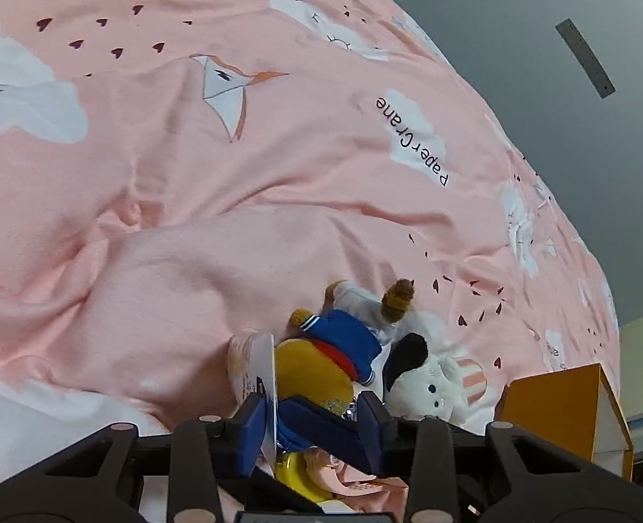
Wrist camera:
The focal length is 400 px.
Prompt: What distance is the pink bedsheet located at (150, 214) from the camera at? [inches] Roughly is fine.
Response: 10 inches

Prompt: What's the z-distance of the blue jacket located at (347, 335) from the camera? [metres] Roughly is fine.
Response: 0.27 metres

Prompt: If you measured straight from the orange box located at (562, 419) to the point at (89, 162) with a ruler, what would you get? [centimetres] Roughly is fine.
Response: 46 centimetres

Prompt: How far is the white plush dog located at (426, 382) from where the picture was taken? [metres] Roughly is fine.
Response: 0.34 metres

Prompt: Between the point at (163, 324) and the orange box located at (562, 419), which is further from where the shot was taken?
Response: The orange box located at (562, 419)

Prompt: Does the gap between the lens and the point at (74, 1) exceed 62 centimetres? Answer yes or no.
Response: No

